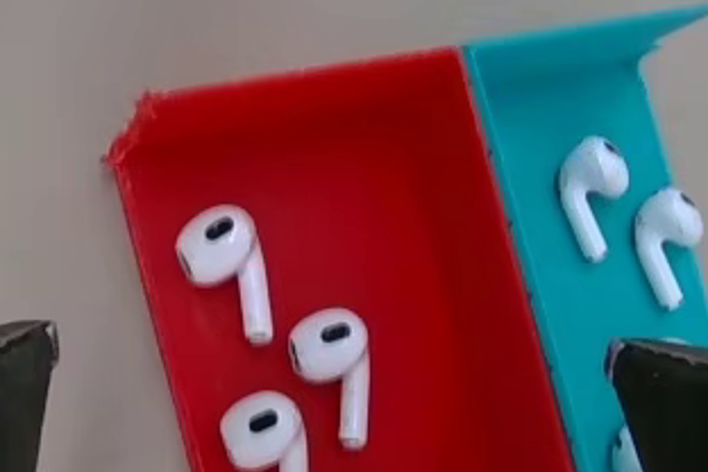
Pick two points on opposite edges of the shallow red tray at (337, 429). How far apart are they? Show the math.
True size ≈ 8.1 cm
Endpoints: (193, 467), (546, 374)
Size in pixels = √((546 − 193)² + (467 − 374)²) = 365 px
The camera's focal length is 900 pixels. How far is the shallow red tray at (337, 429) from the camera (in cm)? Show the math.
Distance = focal length × true size / size in pixels = 900 × 8.1 / 365 = 20.0 cm
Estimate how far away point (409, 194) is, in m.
0.219
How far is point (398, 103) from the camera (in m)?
0.210
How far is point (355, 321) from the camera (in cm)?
20.3
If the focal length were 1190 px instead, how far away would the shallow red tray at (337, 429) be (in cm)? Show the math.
Distance = focal length × true size / size in pixels = 1190 × 8.1 / 365 = 26.4 cm
